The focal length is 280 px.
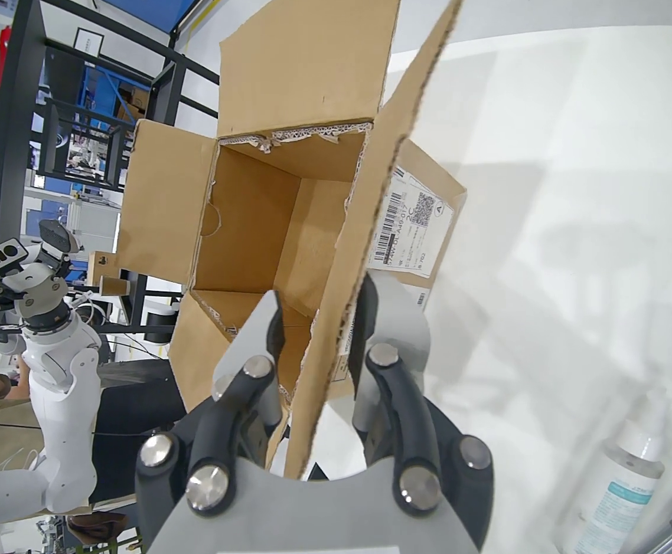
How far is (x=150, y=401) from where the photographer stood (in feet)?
2.823

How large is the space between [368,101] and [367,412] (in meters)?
0.204

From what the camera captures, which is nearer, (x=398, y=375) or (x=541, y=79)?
(x=398, y=375)

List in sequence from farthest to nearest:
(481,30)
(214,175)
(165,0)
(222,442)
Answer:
(165,0)
(481,30)
(214,175)
(222,442)

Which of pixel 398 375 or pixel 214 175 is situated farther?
pixel 214 175

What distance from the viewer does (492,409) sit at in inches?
10.88

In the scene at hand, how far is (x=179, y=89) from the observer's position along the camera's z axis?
73.5cm

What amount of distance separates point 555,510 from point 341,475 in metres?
0.263

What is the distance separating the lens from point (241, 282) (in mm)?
487

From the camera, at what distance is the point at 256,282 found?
0.507 m

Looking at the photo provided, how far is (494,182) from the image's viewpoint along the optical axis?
292 millimetres

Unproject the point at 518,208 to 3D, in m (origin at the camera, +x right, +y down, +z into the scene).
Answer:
(0.175, -0.065, 0.274)

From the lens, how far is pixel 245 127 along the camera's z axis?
0.337 m

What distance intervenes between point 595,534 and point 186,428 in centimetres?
28.5

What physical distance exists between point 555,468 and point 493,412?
6.2 cm

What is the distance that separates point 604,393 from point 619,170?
18.0 centimetres

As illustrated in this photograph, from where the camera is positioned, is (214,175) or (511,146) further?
(214,175)

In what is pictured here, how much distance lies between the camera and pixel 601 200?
0.229 metres

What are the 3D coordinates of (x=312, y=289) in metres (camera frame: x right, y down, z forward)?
(-0.040, 0.024, 0.461)

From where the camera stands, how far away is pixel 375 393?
80 millimetres

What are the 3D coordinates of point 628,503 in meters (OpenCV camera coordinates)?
(0.196, 0.151, 0.173)

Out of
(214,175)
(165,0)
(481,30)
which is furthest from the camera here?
(165,0)

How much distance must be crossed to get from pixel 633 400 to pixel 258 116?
16.83 inches
